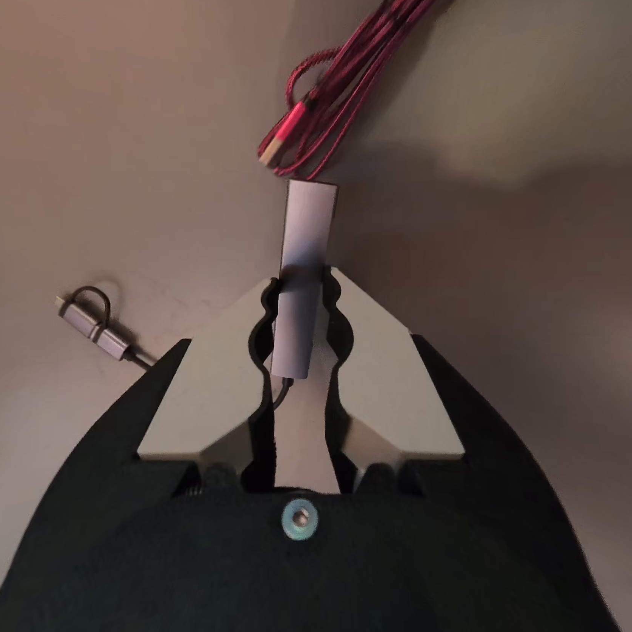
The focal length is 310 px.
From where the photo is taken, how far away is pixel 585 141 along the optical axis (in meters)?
0.166

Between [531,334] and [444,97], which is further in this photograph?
[531,334]

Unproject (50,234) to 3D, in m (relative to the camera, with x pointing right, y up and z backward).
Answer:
(-0.173, 0.053, -0.188)

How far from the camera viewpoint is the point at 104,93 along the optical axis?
16.7 centimetres

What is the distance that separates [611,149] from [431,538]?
8.64 inches

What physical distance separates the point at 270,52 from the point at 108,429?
193mm

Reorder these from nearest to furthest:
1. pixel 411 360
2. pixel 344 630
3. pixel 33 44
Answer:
pixel 344 630, pixel 411 360, pixel 33 44

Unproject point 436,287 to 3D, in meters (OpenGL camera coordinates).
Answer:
(0.073, 0.018, -0.189)

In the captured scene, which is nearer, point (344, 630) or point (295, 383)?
point (344, 630)

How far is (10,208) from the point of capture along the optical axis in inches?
7.26

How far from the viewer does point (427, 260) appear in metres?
0.185

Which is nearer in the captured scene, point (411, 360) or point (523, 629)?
point (523, 629)

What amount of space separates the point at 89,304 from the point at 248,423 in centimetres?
19.3

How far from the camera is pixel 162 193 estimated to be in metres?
0.180

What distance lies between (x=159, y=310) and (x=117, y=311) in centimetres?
3.0

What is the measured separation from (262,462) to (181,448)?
6.70 inches

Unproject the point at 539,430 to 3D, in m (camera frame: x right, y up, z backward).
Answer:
(0.146, -0.074, -0.210)

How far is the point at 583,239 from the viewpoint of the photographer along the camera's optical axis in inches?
7.04

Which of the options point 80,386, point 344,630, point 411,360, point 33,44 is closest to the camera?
point 344,630

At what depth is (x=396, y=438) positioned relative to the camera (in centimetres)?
6.7

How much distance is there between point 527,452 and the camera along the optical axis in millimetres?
66

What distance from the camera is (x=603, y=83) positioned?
15.9cm

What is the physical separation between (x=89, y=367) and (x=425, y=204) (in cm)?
24.8
